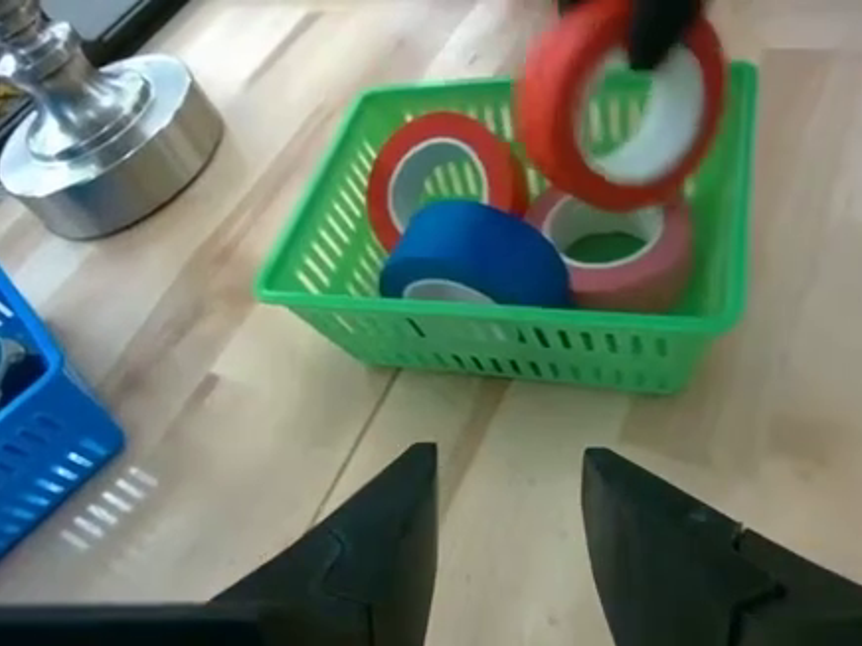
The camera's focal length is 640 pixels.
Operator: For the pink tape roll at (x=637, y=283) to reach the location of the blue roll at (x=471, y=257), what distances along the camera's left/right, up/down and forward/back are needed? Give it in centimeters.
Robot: left 5.6; up 0.6; back 1.8
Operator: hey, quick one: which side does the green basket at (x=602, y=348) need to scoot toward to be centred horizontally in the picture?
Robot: left
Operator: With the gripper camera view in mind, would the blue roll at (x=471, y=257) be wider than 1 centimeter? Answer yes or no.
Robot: Yes
